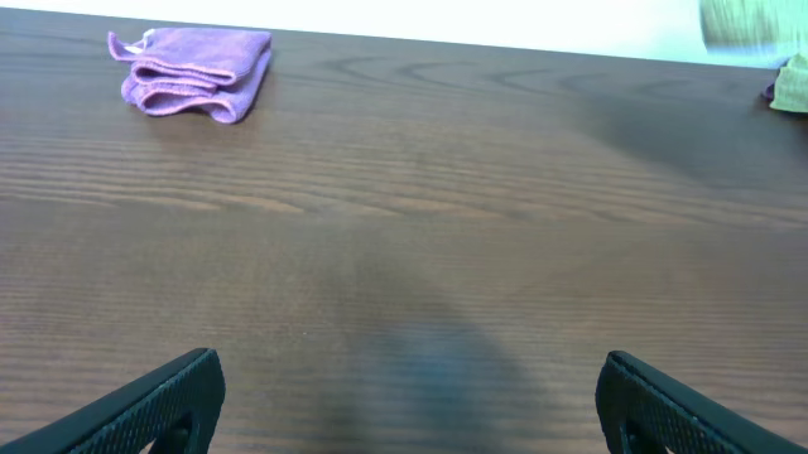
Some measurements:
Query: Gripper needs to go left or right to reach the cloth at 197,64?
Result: left
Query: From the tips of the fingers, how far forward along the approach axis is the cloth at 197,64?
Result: 12.7 inches
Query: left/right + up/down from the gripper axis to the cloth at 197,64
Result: left: 7.5 inches; up: 1.7 inches
